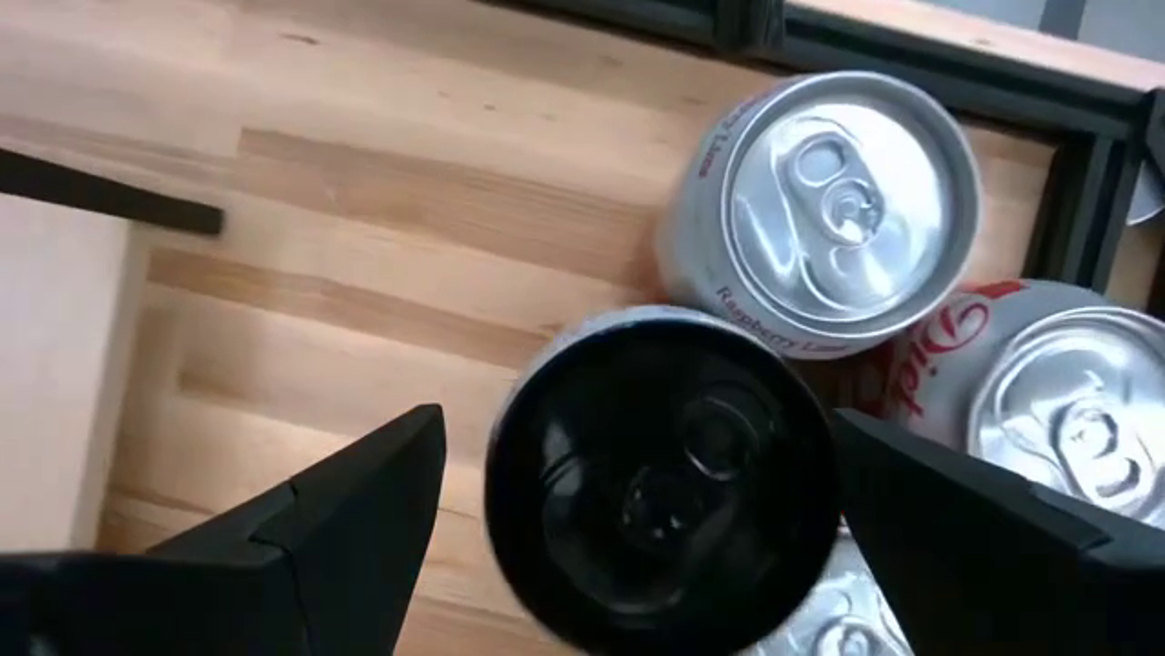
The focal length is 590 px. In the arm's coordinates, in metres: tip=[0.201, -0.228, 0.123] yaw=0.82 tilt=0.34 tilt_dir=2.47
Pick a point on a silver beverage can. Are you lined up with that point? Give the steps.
Silver beverage can: pixel (820, 228)
Where the gripper would land: (650, 428)
Error right in the picture ≈ 0.032 m
Error up in the picture ≈ 0.037 m
Picture right, in the arm's axes = (cos(yaw), sin(yaw)) = (cos(0.82), sin(0.82)) = (0.682, 0.731)
Picture up, in the arm's axes = (-sin(yaw), cos(yaw)) = (-0.731, 0.682)
Move = error right * picture right + error up * picture up = 0.032 * (0.682, 0.731) + 0.037 * (-0.731, 0.682) = (-0.005, 0.049) m
New position = tip + move = (0.201, -0.228) + (-0.005, 0.049) = (0.196, -0.179) m
Length of the move = sqrt((-0.005)^2 + 0.049^2) = 0.049 m
Lined up (within 0.02 m)? 0.049 >= 0.02, so no
